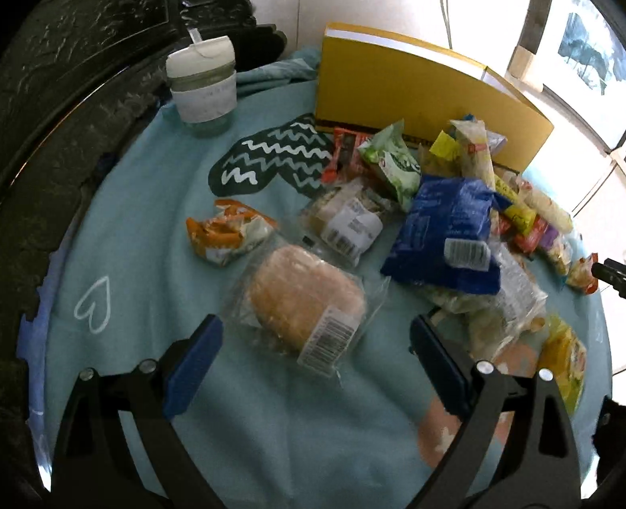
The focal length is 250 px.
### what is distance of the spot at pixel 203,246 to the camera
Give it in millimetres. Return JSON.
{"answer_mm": 164}

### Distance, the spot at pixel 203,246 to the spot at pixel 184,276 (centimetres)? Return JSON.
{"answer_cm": 3.0}

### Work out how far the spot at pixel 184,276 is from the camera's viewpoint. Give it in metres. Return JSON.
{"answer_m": 0.168}

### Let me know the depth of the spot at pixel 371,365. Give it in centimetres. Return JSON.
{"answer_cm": 14.8}

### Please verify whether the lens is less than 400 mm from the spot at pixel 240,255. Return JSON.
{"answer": true}

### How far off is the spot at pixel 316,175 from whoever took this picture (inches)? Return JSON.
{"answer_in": 9.1}

